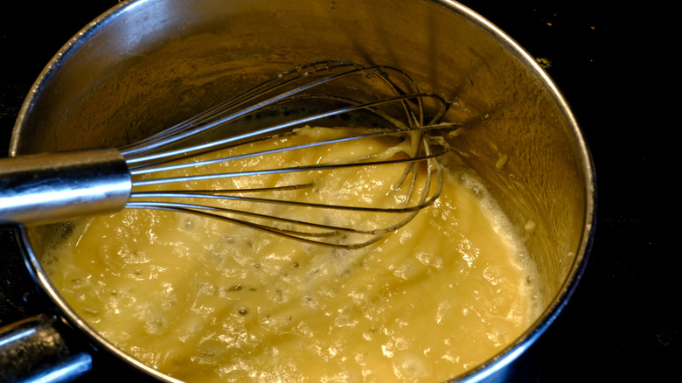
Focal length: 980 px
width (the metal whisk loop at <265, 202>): 0.060m
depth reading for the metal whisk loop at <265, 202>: 0.332m
